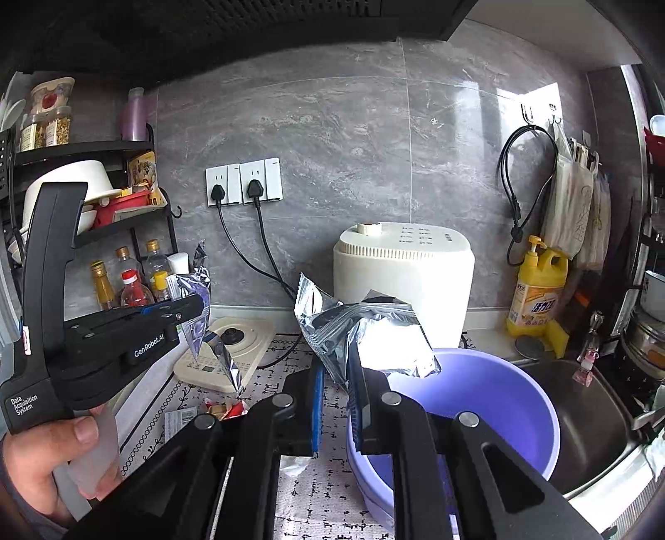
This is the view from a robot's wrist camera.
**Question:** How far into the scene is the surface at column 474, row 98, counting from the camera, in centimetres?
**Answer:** approximately 36.8 cm

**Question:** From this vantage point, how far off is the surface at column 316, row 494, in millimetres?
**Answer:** approximately 243 mm

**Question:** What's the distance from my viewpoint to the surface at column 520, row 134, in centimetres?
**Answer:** approximately 37.3 cm

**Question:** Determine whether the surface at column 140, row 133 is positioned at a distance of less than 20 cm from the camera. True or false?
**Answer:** false

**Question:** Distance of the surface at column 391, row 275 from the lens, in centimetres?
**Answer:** approximately 29.8 cm

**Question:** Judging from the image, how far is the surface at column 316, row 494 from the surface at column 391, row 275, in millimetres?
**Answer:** approximately 296 mm

